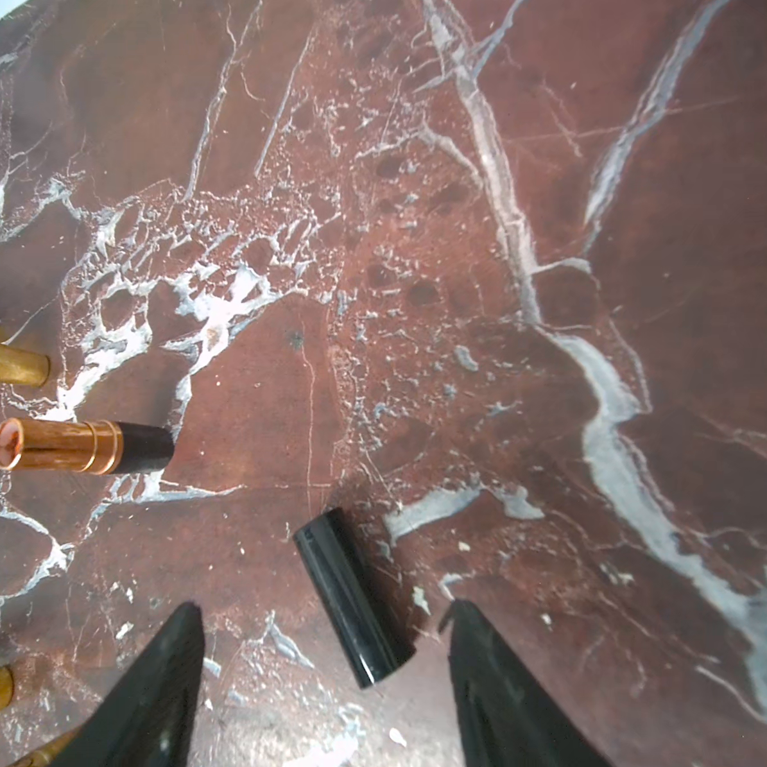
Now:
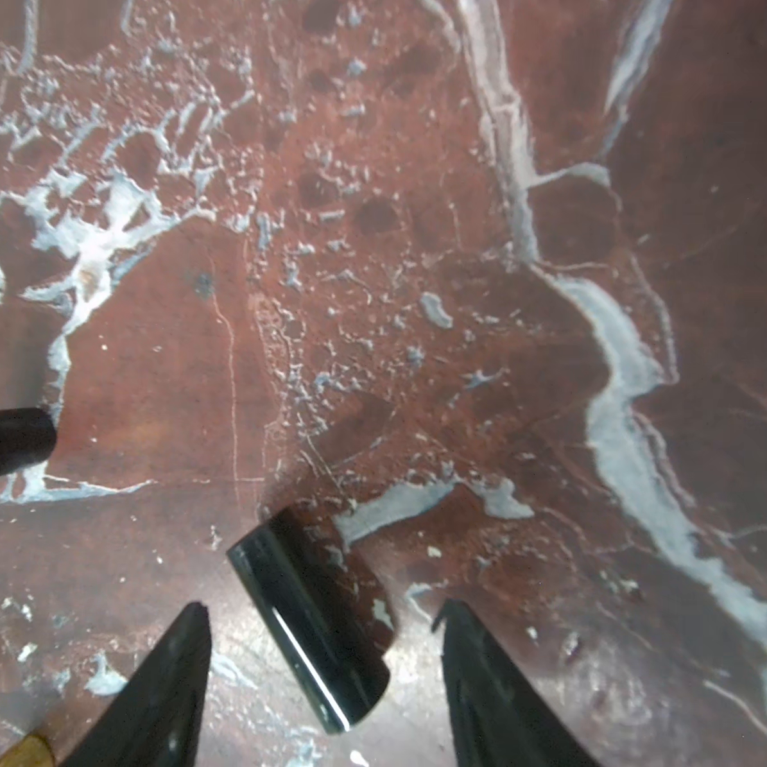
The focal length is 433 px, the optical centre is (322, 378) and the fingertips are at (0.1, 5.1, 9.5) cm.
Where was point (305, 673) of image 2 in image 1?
[352, 651]
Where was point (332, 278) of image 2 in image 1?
[390, 335]
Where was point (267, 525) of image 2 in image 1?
[331, 516]
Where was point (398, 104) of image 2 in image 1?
[439, 220]
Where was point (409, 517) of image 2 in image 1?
[444, 517]
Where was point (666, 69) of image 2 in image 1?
[625, 198]
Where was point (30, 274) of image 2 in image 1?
[171, 331]
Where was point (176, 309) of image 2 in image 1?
[274, 356]
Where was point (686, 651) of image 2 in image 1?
[678, 638]
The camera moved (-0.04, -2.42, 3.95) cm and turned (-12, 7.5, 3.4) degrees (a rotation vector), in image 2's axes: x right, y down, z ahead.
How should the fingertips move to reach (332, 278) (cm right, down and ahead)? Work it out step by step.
Same point in image 1: (390, 335)
Lens distortion: small, but non-square pixels can throw off triangulation
Depth ≈ 11.7 cm
Right of the camera ≈ 0.3 cm
Down from the camera ≈ -2.5 cm
From the fingertips = (right, down, depth) - fingertips = (0.3, -2.5, 11.7) - (0.1, 5.1, 9.5) = (0.2, -7.6, 2.2) cm
Between the fingers? no
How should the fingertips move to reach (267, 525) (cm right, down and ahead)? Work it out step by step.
Same point in image 1: (331, 516)
Lens distortion: small
Corrected for the turn = (331, 516) rotated by (12, -7.5, -3.4) degrees = (280, 422)
Disparity in y = 422 - 525 = -103 px
Pixels from centre = 422 - 378 = 44 px
Depth = (focal length × move down - pixels from centre × move ahead) / disparity = (433 × (-2.42) - 44 × 3.95) / (-103) = (-1047.86 - 173.8) / (-103) = -1221.66 / (-103) = 11.9 cm
Right of the camera ≈ -1.5 cm
Down from the camera ≈ 3.7 cm
From the fingertips = (right, down, depth) - fingertips = (-1.5, 3.7, 11.9) - (0.1, 5.1, 9.5) = (-1.6, -1.4, 2.4) cm
Between the fingers? no
